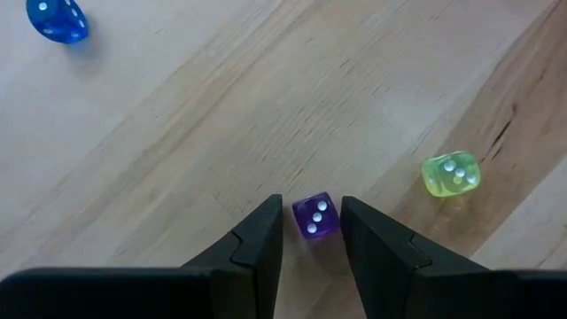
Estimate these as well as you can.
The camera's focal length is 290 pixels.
### Quick check: the green die located at <450, 174> or the purple die located at <315, 217>, which is closer to the claw? Tell me briefly.
Pretty sure it's the purple die.

### In this wrist-cam shot, should you move up or down to point straight at the blue die located at <58, 20>? Tell me briefly.
Needs to go up.

### Tell me how much farther the gripper must advance to line up with the blue die located at <58, 20>. Tell me briefly.
1.8 cm from the fingertips.

### From the wrist camera view, is the blue die located at <58, 20> on the gripper's left side?
yep

